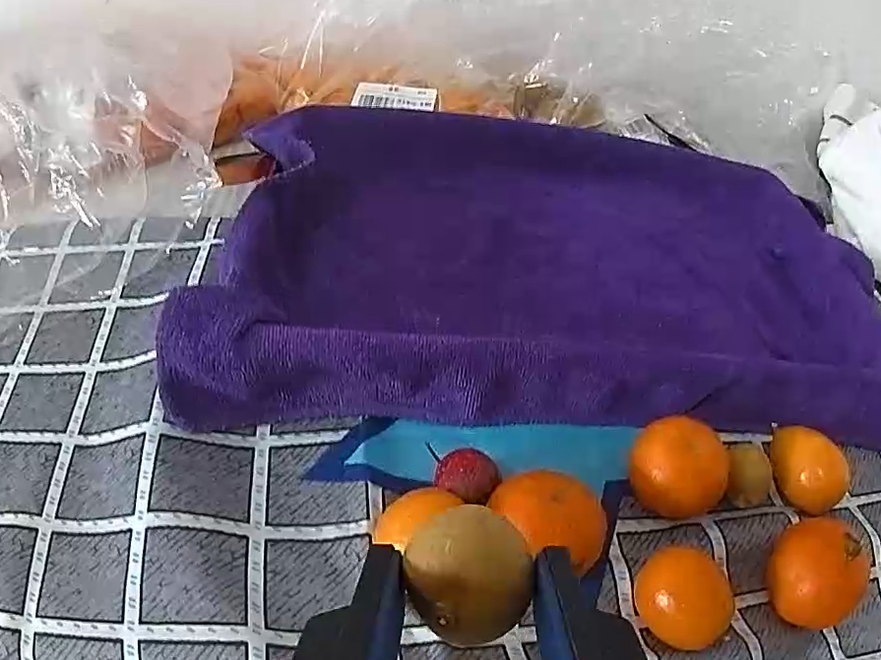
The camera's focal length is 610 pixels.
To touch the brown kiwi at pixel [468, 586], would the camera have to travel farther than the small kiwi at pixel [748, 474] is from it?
No.
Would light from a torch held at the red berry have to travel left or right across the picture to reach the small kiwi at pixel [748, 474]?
Right.
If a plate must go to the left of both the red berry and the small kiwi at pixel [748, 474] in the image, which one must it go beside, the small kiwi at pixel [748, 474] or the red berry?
The red berry.
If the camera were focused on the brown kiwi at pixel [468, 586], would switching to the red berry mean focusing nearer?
No.
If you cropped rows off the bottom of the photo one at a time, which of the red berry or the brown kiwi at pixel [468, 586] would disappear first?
The brown kiwi.
